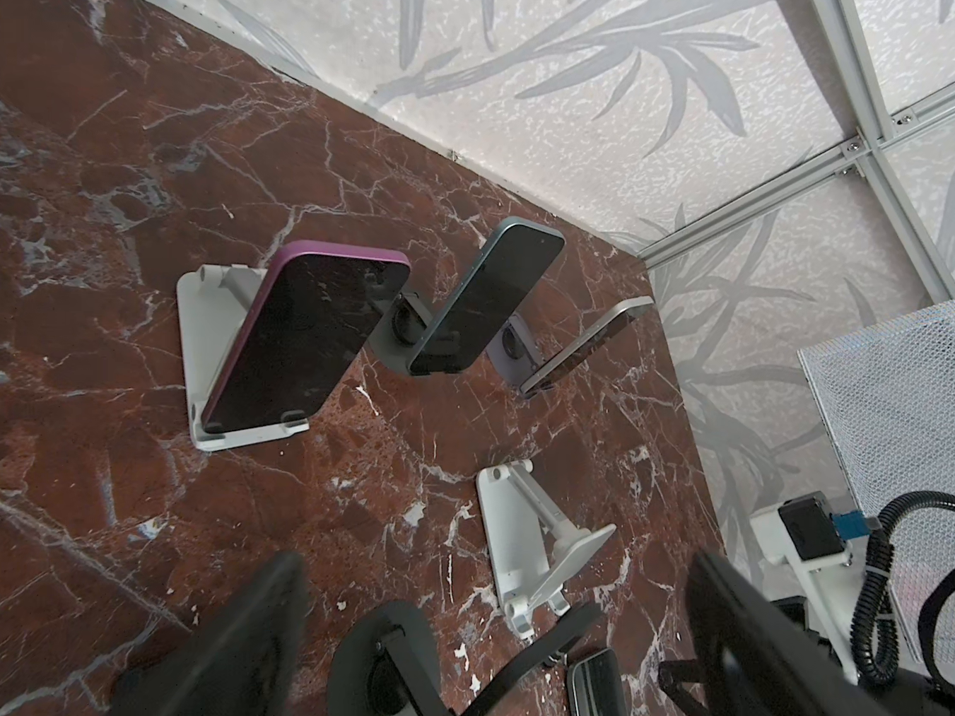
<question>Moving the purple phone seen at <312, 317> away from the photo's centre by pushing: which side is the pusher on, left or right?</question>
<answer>Right.</answer>
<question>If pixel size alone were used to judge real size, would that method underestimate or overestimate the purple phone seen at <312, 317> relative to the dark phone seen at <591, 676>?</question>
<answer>Overestimate.</answer>
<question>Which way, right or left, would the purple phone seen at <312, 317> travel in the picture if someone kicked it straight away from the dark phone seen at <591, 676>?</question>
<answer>Left.</answer>
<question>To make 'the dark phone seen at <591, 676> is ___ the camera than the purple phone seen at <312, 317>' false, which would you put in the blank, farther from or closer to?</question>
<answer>Closer to.</answer>
